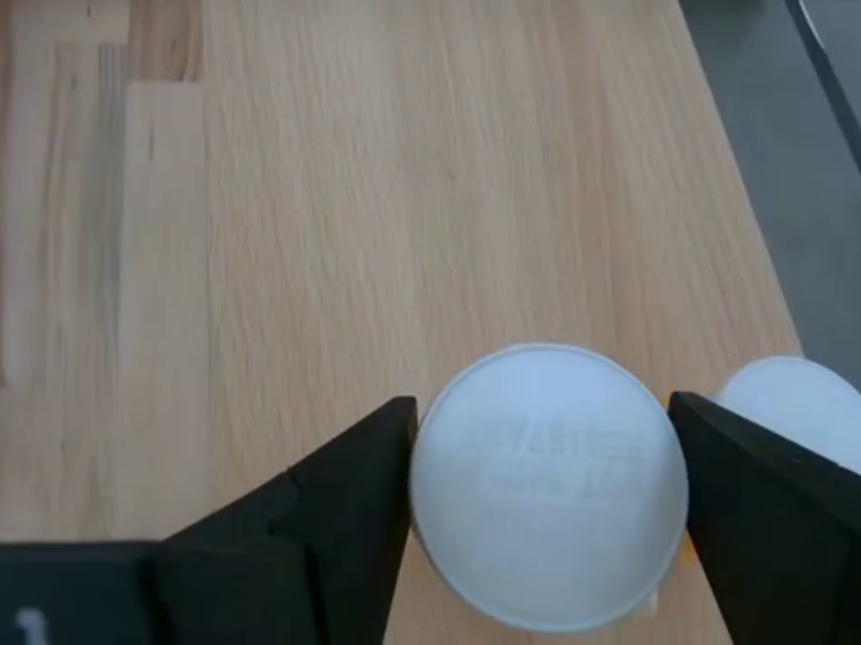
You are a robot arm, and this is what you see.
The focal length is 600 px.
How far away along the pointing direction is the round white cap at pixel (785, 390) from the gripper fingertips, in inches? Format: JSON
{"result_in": 0.5}
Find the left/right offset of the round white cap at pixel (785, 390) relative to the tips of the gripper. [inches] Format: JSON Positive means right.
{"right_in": 2.0}
